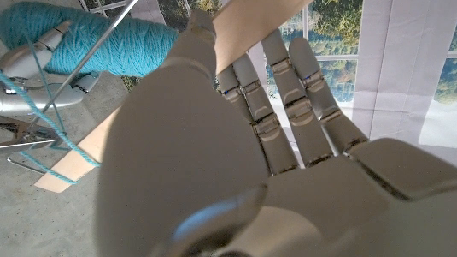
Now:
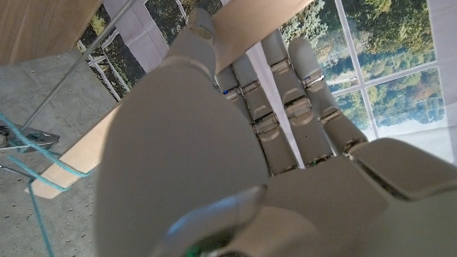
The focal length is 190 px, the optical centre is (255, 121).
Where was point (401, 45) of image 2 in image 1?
[339, 34]
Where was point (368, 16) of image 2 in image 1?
[322, 0]
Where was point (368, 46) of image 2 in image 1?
[317, 26]
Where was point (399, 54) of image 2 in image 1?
[336, 41]
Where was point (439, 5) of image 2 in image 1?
[368, 11]
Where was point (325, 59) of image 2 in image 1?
[284, 26]
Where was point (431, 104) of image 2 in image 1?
[347, 87]
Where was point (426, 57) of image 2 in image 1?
[352, 50]
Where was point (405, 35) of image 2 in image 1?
[343, 26]
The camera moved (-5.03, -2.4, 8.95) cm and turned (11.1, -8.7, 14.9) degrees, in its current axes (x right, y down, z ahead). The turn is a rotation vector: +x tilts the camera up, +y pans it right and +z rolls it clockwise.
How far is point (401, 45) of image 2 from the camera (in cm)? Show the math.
Same point in image 1: (339, 34)
Lens distortion: small, but non-square pixels can throw off triangulation
Estimated depth: about 33.9 cm
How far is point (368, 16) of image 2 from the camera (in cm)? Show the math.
Same point in image 1: (322, 0)
Lens distortion: small, but non-square pixels can throw off triangulation
Estimated depth: about 34.1 cm
